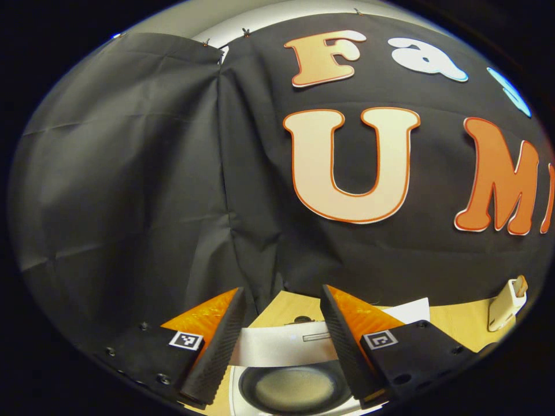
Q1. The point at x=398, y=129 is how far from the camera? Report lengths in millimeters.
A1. I'd say 268 mm.

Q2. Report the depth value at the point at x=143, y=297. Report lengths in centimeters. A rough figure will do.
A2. 38 cm, roughly.

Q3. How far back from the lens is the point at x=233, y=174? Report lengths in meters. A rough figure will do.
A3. Around 0.59 m.

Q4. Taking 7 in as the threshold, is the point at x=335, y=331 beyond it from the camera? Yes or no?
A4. no

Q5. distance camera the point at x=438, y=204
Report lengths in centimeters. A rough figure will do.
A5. Looks like 25 cm.

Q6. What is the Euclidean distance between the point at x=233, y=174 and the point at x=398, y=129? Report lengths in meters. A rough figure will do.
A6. Roughly 0.49 m in a straight line.

